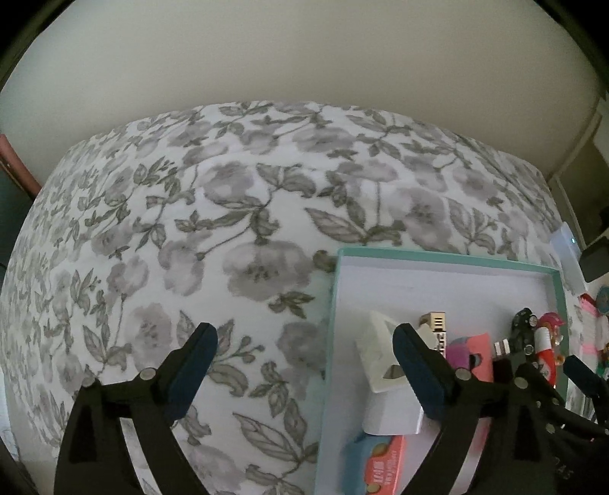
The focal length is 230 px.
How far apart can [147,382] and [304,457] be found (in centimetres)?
14.7

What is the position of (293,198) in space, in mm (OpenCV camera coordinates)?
(-10, -64, 232)

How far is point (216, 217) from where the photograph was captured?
226 millimetres

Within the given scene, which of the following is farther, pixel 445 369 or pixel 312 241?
pixel 312 241

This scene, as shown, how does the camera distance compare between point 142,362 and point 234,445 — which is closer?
point 234,445

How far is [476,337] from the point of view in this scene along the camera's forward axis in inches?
5.78

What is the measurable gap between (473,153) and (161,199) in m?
0.454

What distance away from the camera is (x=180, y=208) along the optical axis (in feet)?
0.750

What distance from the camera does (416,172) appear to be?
0.805 ft

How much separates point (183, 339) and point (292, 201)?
0.168 m

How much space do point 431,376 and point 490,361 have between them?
5.37 inches

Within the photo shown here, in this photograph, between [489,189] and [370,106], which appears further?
[370,106]

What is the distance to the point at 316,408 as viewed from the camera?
0.510 ft

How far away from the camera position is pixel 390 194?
21.9 cm

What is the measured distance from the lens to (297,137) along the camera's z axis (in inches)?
10.76

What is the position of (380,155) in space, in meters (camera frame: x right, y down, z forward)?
(0.095, -0.131, 0.257)

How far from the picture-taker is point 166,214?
8.91 inches

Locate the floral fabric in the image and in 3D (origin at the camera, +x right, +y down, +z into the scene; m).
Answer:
[228,213], at (-0.077, -0.049, 0.228)
